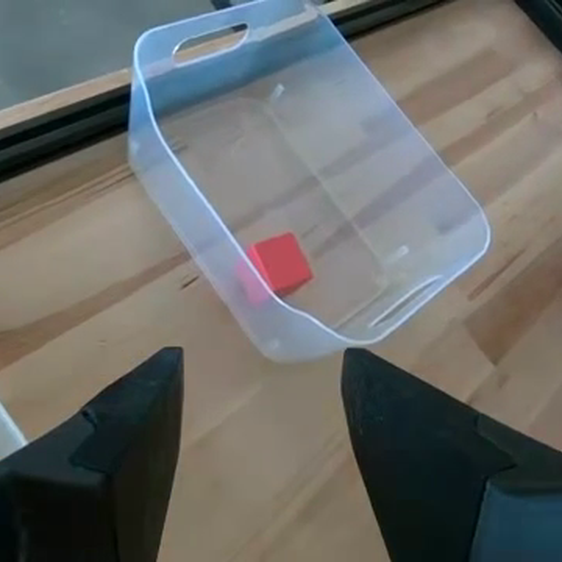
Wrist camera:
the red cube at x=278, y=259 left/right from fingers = 20 millimetres right.
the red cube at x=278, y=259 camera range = 295 millimetres.
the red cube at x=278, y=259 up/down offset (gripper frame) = 31 millimetres down.
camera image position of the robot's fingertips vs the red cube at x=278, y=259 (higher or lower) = Lower.
